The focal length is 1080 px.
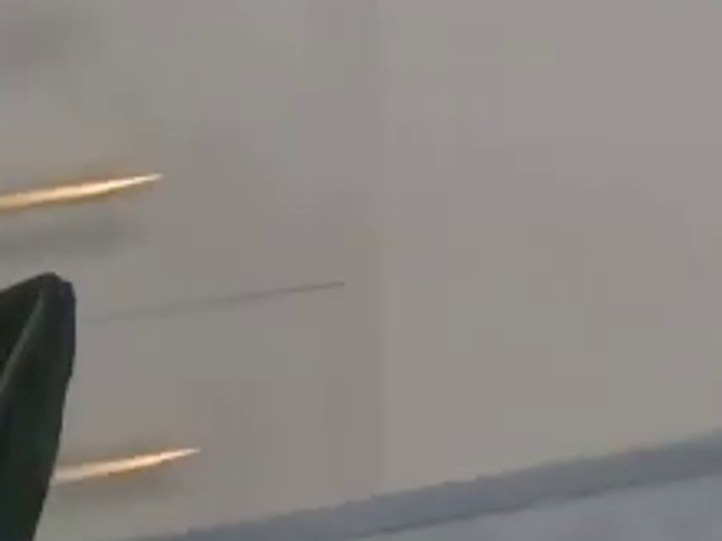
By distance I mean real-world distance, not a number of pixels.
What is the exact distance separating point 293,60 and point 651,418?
50.7 cm

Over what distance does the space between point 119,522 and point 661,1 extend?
0.584 meters

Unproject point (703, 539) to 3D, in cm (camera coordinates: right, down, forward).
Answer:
(29.9, 23.6, 91.1)

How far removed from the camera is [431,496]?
0.940 metres

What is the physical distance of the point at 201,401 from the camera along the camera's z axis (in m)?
0.819

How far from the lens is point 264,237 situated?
0.741m

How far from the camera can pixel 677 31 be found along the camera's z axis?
0.722 m

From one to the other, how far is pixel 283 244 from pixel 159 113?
134 millimetres

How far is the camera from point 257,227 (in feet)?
2.407

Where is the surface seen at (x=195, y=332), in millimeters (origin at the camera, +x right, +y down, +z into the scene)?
(-121, 46, 776)

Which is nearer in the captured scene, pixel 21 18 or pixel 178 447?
pixel 21 18

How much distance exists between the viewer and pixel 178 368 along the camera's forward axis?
793mm

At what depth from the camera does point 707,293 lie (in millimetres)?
885

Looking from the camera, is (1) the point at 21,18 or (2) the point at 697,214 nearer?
(1) the point at 21,18

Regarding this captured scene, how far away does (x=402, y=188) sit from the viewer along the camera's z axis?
0.746 meters

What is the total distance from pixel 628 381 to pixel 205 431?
37.1 centimetres

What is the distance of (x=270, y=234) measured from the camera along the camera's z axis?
741 mm

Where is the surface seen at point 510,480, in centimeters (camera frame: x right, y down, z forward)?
(13.4, 19.1, 95.2)

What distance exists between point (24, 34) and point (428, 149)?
0.267 m

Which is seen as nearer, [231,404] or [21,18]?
[21,18]

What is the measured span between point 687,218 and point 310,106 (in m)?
0.324
